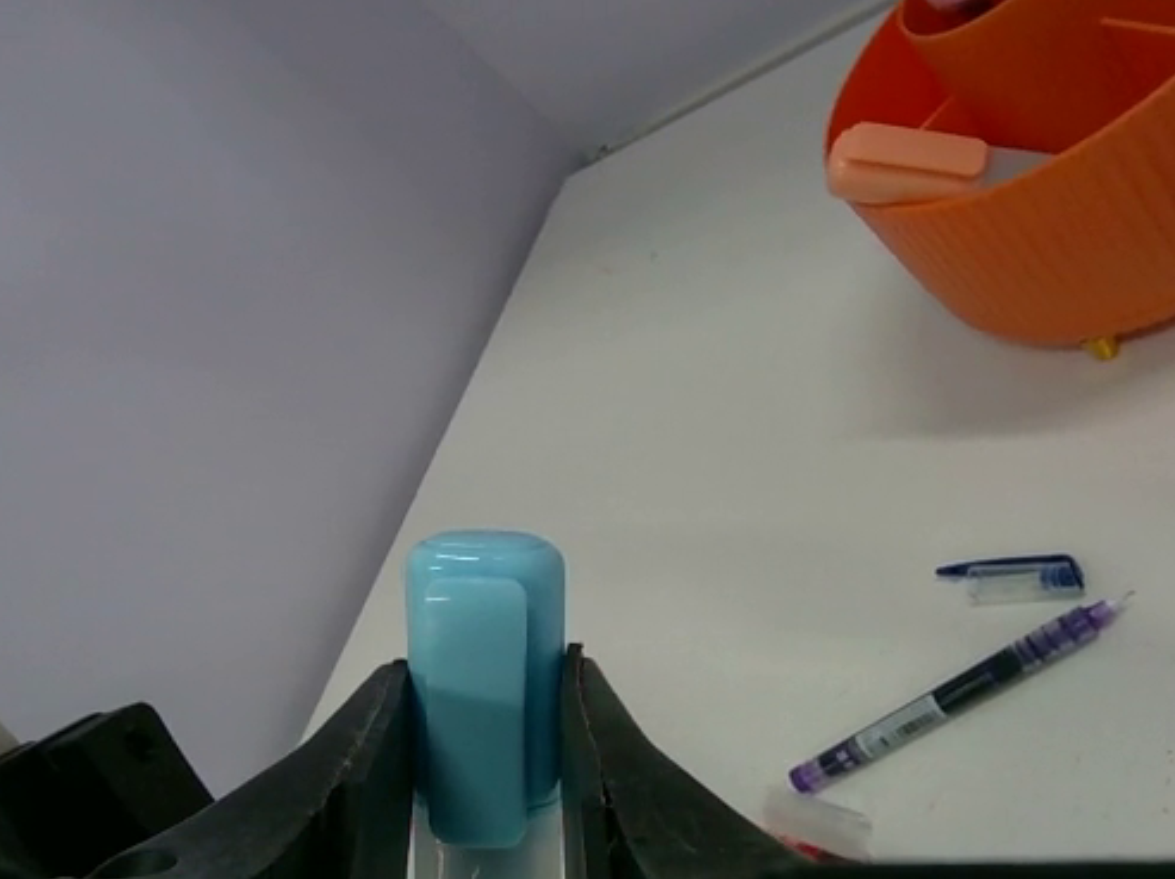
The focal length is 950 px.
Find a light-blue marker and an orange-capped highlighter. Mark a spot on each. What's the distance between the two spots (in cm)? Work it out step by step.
Light-blue marker: at (482, 589), depth ≈ 13.0 cm
Orange-capped highlighter: at (885, 165), depth ≈ 28.6 cm
Difference in the image plane ≈ 17.2 cm
Depth difference = 28.6 − 13.0 = 15.6 cm
Total distance = √(difference in the image plane² + depth difference²) = √(17.2² + 15.6²) = 23.2 cm
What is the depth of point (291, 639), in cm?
69.8
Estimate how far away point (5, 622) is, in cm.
59.7
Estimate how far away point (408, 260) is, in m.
0.74
